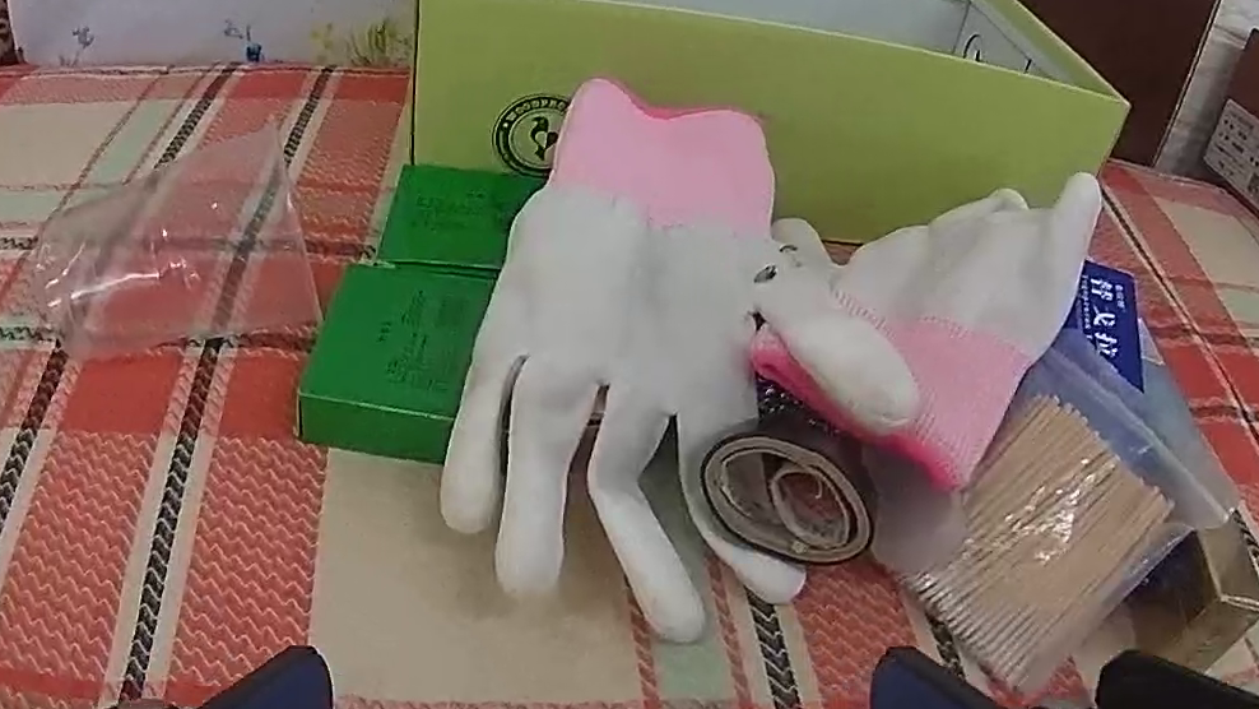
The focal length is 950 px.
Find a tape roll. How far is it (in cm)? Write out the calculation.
Pixel: (784, 481)
Edges: (705, 456), (873, 512)
Size in pixels = √((873 - 705)² + (512 - 456)²) = 177 px
Real size ≈ 4.3 cm
Depth = focal length × real size / size in pixels = 950 × 4.3 / 177 = 23.1 cm
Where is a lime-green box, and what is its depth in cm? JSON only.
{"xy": [904, 91], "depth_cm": 31.5}
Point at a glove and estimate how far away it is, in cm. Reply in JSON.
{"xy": [635, 256], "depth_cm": 24.9}
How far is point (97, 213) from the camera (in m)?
0.295
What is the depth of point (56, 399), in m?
0.249
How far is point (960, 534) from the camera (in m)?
0.236
